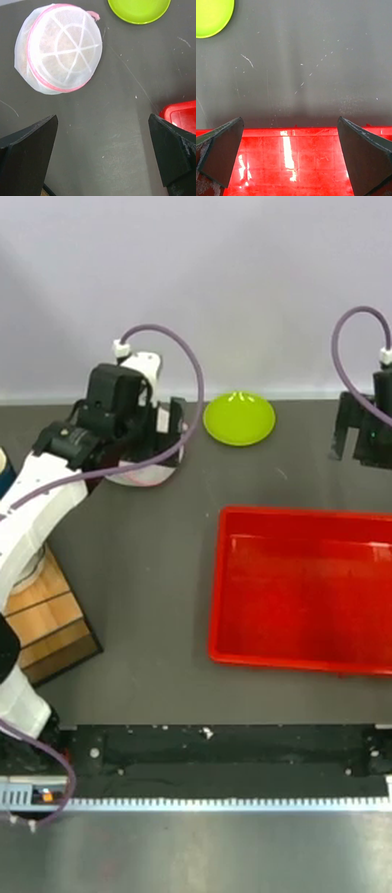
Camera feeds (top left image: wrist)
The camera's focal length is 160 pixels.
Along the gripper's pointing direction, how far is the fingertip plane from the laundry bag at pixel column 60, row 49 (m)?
0.162
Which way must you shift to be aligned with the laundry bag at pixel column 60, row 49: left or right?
left
